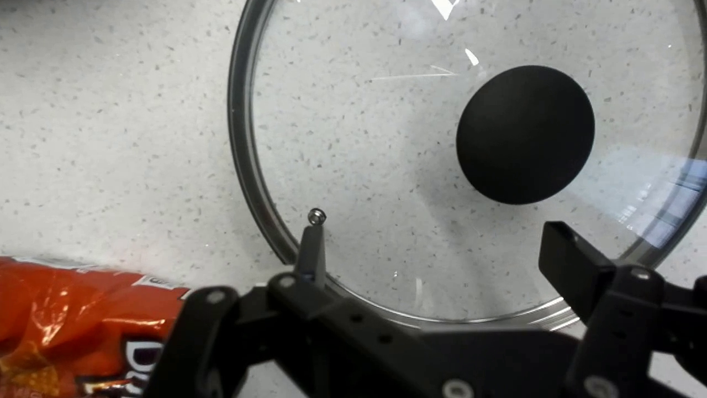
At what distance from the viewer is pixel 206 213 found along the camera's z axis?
246 millimetres

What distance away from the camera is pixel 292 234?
0.820 feet

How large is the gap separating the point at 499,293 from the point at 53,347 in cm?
25.2

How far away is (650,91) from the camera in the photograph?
230 mm

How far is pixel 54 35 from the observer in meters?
0.217

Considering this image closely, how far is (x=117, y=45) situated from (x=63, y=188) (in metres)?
0.092

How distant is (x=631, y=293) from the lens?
10.2 cm

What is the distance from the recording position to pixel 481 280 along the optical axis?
26.1 centimetres

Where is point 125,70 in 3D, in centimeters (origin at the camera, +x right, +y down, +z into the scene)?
(-12.8, -6.8, 22.2)

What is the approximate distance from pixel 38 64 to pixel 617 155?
333 millimetres

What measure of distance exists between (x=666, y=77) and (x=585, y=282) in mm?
170

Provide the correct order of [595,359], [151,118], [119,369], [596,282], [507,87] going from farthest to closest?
[151,118] > [119,369] > [507,87] > [596,282] > [595,359]

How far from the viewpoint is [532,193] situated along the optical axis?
0.175 meters

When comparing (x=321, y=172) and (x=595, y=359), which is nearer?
(x=595, y=359)

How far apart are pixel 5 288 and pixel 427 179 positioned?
231 mm

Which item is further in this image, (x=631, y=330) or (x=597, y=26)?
(x=597, y=26)

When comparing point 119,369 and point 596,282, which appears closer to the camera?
point 596,282

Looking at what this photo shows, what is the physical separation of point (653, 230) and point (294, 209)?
22.5 cm

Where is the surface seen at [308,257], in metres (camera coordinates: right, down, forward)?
(-0.016, 0.021, 0.133)

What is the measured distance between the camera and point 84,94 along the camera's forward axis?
0.225m

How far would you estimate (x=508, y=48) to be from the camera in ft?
0.729

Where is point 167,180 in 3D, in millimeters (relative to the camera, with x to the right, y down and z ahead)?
(-113, -8, 240)

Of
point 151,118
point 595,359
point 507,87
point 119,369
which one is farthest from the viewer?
point 151,118
